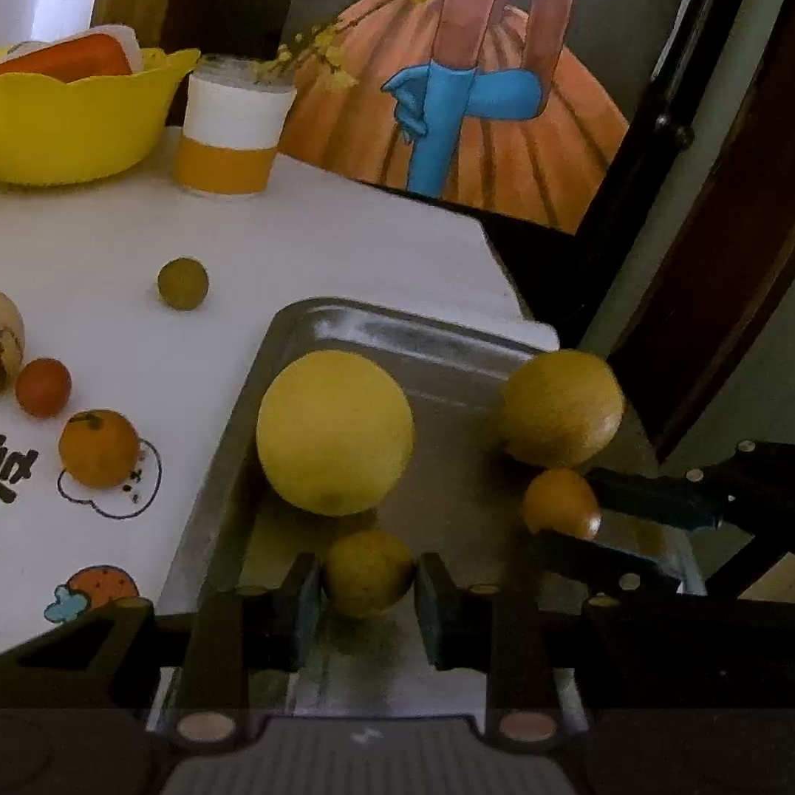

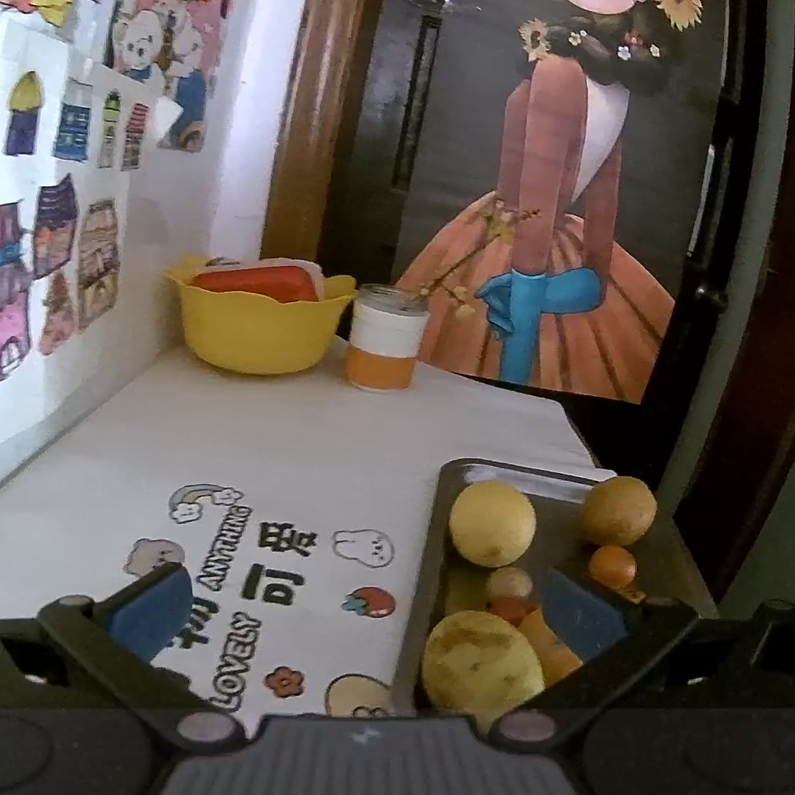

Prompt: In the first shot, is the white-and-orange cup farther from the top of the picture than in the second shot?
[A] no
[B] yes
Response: A

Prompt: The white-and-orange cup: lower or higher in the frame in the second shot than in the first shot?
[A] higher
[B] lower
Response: B

